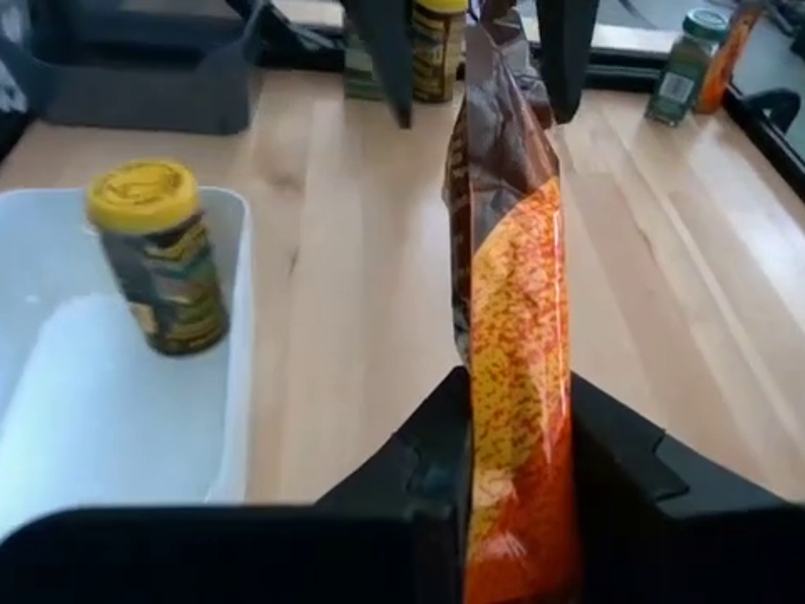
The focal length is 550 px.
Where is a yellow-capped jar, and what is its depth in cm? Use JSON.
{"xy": [145, 212], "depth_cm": 25.3}
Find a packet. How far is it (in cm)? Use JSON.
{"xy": [503, 187], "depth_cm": 9.4}
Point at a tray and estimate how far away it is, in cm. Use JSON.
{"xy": [71, 420], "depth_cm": 29.4}
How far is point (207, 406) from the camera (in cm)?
30.9
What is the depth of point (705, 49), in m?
0.549
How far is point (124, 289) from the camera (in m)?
0.293
